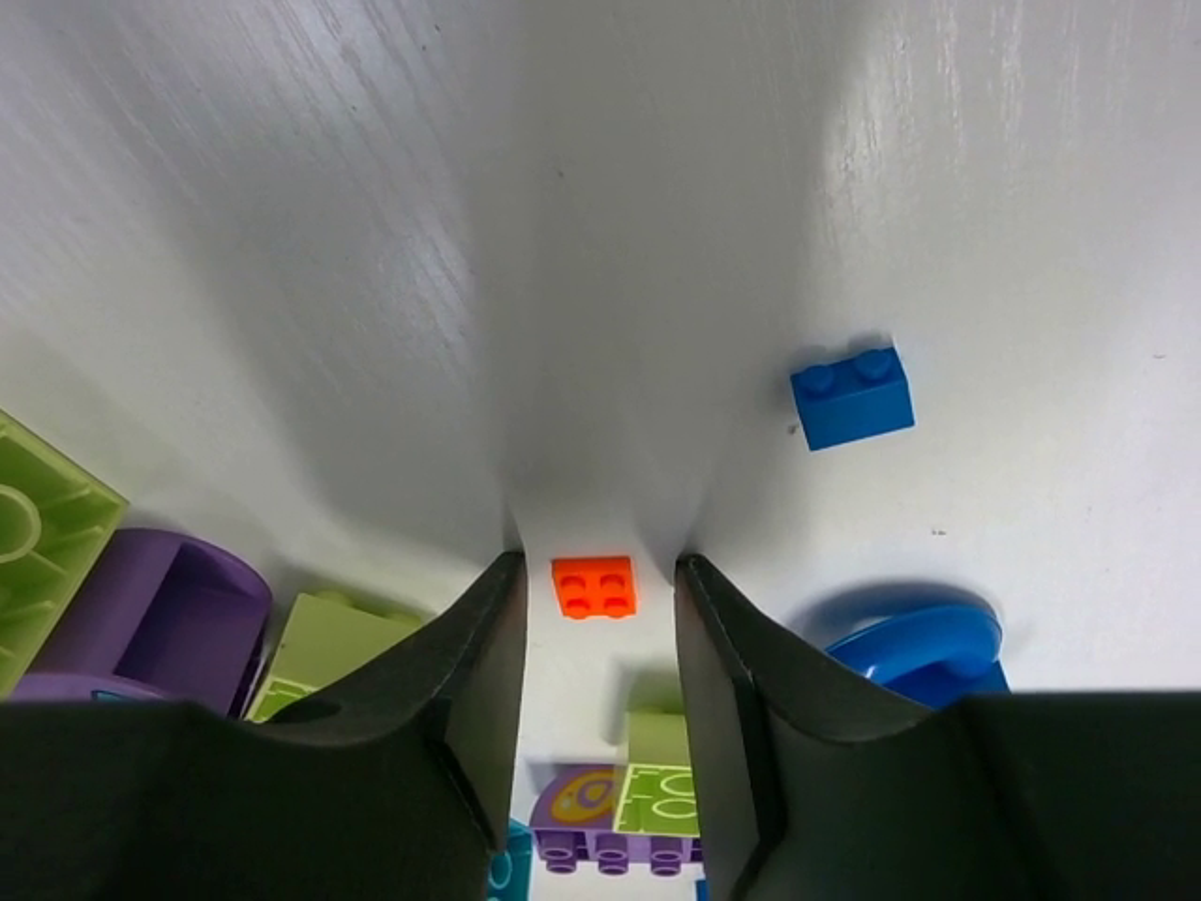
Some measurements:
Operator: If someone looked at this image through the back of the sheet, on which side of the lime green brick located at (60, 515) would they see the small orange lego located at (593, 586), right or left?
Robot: Left
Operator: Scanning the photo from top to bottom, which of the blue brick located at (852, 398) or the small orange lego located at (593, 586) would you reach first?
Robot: The blue brick
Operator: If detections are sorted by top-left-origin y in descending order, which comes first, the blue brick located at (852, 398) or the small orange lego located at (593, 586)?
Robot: The small orange lego
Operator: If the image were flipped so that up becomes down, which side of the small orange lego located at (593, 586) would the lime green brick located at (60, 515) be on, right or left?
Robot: Left
